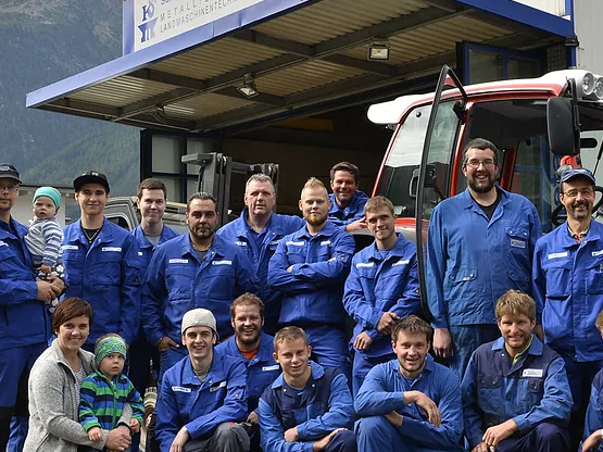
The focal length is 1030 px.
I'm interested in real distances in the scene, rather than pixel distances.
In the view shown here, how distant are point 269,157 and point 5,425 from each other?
14.3m

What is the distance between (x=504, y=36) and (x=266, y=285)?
23.4ft

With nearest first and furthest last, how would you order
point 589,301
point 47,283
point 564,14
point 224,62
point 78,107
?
1. point 589,301
2. point 47,283
3. point 564,14
4. point 224,62
5. point 78,107

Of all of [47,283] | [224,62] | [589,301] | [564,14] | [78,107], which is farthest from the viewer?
[78,107]

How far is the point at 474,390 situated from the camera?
5.66 m

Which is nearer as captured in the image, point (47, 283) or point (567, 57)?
point (47, 283)

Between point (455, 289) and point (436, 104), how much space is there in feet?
3.67

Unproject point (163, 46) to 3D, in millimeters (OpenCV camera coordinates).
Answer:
(-1973, -2601, 15308)

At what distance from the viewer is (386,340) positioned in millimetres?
6224

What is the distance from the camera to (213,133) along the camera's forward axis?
20.3 metres

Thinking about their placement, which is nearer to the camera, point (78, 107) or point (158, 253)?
point (158, 253)

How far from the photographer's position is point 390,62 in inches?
595

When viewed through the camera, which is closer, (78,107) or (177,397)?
(177,397)

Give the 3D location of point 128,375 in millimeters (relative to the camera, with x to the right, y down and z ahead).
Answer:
(-1159, 1013, 7139)

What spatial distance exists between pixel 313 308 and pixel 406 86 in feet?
32.1

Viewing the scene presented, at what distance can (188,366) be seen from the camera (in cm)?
629

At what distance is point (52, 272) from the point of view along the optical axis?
670 centimetres

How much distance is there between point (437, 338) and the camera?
5.87 m

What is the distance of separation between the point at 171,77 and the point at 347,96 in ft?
9.35

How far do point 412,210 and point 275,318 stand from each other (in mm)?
1209

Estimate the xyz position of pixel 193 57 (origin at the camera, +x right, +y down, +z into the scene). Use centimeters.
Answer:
(-156, -248, 1549)

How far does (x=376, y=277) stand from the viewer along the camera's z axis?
247 inches

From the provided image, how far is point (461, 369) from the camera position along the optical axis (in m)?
5.90
